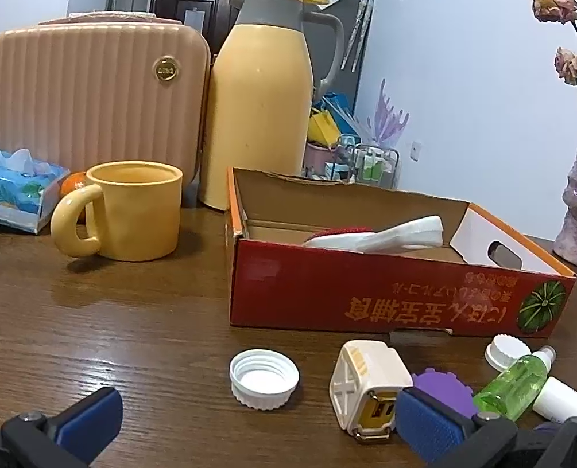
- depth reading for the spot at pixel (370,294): 12 inches
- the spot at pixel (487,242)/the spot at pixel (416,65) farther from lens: the spot at pixel (416,65)
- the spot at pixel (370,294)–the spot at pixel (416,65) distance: 81 inches
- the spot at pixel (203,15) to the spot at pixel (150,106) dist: 176 inches
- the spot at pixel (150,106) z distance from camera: 19 inches
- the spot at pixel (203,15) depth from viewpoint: 167 inches
